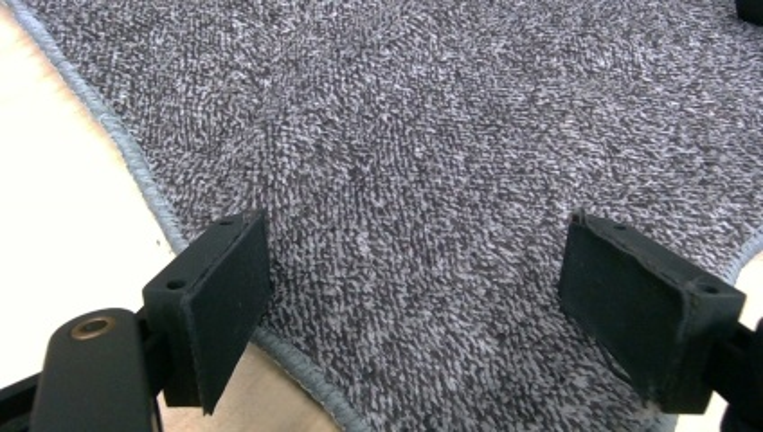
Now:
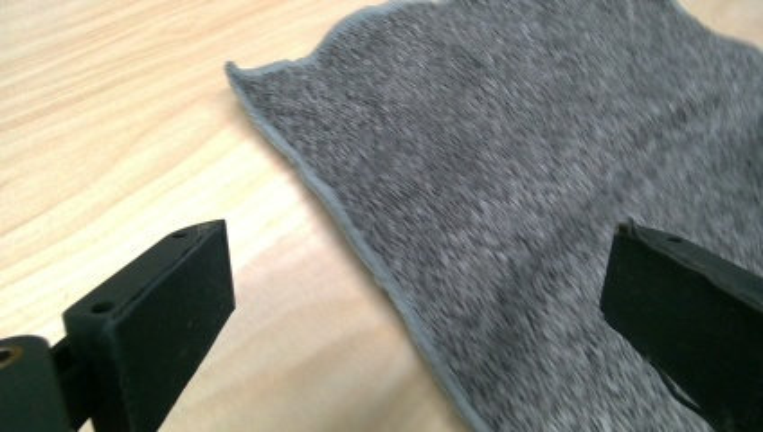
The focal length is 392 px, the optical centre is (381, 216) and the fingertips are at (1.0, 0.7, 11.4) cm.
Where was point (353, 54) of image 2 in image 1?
out of view
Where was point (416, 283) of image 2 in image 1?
[146, 117]
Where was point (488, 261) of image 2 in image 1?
[239, 86]
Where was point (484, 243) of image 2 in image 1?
[237, 67]
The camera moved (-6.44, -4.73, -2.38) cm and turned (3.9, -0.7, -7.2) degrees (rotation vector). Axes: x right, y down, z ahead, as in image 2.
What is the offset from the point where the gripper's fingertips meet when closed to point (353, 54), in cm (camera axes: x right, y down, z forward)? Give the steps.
In image 1: out of view, so can't triangulate
Estimated depth ≈ 20.3 cm
Right of the camera = (x - centre x) * depth / focal length = (353 - 381) * 20.3 / 392 = -1.4 cm
Down from the camera = (y - centre y) * depth / focal length = (54 - 216) * 20.3 / 392 = -8.4 cm
Offset = (right, down, depth) - fingertips = (-1.4, -8.4, 20.3) - (1.0, 0.7, 11.4) = (-2.4, -9.1, 8.9) cm
If I closed now, would that point be between the fingertips? no
